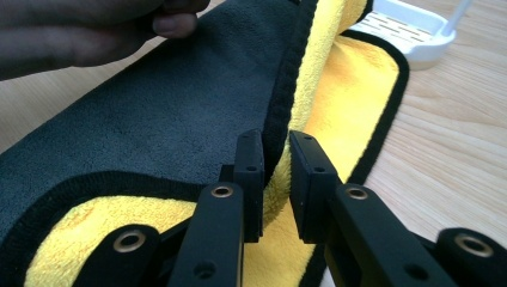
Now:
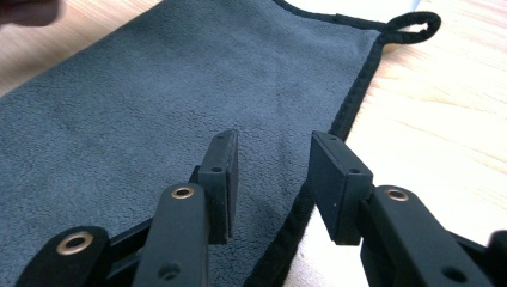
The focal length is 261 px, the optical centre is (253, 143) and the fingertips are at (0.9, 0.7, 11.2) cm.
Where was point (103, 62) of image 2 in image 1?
[149, 73]
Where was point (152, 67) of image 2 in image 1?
[193, 77]
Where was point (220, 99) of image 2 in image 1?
[256, 108]
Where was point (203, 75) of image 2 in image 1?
[240, 86]
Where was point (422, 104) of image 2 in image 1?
[461, 125]
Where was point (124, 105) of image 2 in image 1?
[169, 112]
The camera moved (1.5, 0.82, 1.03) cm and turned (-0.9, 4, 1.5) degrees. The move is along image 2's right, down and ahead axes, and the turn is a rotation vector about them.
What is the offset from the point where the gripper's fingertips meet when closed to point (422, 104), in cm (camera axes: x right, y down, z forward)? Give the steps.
In image 1: (461, 125)
Lens distortion: small
Without the rotation = (461, 125) rotated by (0.9, -4, -1.5) degrees = (432, 117)
Parallax in y = 117 - 104 = 13 px
Pixels from centre = 117 - 143 = -26 px
Depth = (focal length * move down - pixels from centre * move ahead) / parallax = (261 * 0.82 - (-26) * 1.03) / 13 = (214.02 - (-26.78)) / 13 = 240.8 / 13 = 18.5 cm
Right of the camera ~ 12.2 cm
Down from the camera ~ -2.8 cm
From the fingertips = (right, down, depth) - fingertips = (12.2, -2.8, 18.5) - (0.9, 0.7, 11.2) = (11.3, -3.5, 7.3) cm
Would the fingertips close on that exact spot? no
